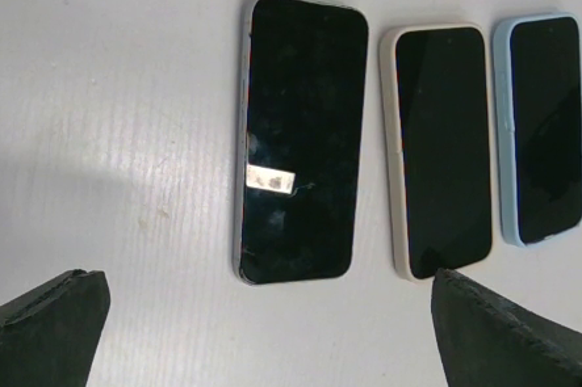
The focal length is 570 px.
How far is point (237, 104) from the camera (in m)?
0.283
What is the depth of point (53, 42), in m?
0.239
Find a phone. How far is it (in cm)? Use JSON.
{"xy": [306, 36], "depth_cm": 28.7}
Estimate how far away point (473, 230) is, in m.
0.357
